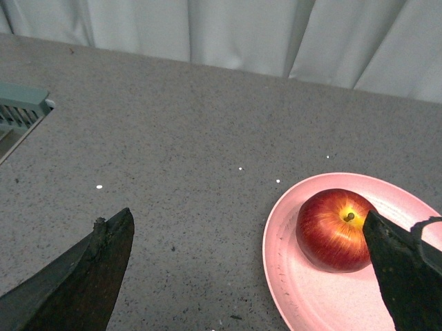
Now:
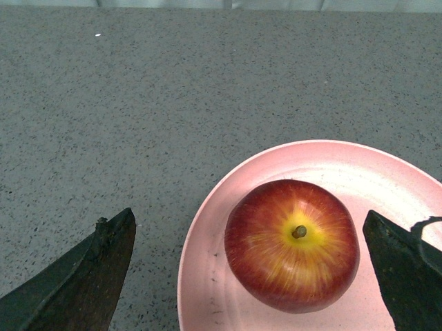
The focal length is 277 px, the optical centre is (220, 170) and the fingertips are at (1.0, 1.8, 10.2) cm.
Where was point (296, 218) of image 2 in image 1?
[348, 208]
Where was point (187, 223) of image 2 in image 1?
[259, 216]
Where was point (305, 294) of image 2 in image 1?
[353, 250]
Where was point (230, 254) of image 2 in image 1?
[305, 225]
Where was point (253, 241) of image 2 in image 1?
[323, 216]
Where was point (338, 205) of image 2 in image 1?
[372, 206]
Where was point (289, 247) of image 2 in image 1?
[344, 223]
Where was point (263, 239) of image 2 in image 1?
[329, 216]
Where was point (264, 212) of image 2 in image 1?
[329, 202]
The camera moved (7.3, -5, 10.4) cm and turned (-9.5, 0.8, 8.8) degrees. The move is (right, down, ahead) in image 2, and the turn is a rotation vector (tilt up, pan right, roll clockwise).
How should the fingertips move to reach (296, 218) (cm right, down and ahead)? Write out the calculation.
Same point in image 1: (348, 208)
Lens distortion: small
Corrected for the turn = (348, 208) rotated by (9.5, -0.8, -8.8) degrees = (344, 142)
Parallax in y = 142 - 218 = -76 px
Pixels from centre = 142 - 170 = -28 px
Depth = (focal length × move down - pixels from centre × move ahead) / parallax = (277 × (-5) - (-28) × 10.4) / (-76) = (-1385 - (-291.2)) / (-76) = -1093.8 / (-76) = 14.4 cm
Right of the camera = (x - centre x) × depth / focal length = (296 - 220) × 14.4 / 277 = 4.0 cm
Down from the camera = (y - centre y) × depth / focal length = (218 - 170) × 14.4 / 277 = 2.5 cm
Offset = (right, down, depth) - fingertips = (4.0, 2.5, 14.4) - (1.0, 1.8, 10.2) = (3.0, 0.7, 4.2) cm
Would closing now pinch that exact spot? no
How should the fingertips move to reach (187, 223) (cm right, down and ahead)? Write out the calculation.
Same point in image 1: (259, 216)
Lens distortion: small
Corrected for the turn = (259, 216) rotated by (9.5, -0.8, -8.8) degrees = (258, 164)
Parallax in x = 258 - 187 = 71 px
Pixels from centre = 258 - 220 = 38 px
Depth = (focal length × move right - pixels from centre × move ahead) / parallax = (277 × 7.3 - 38 × 10.4) / 71 = (2022.1 - 395.2) / 71 = 1626.9 / 71 = 22.9 cm
Right of the camera = (x - centre x) × depth / focal length = (187 - 220) × 22.9 / 277 = -2.7 cm
Down from the camera = (y - centre y) × depth / focal length = (223 - 170) × 22.9 / 277 = 4.4 cm
Offset = (right, down, depth) - fingertips = (-2.7, 4.4, 22.9) - (1.0, 1.8, 10.2) = (-3.7, 2.6, 12.7) cm
Would closing now pinch that exact spot? no
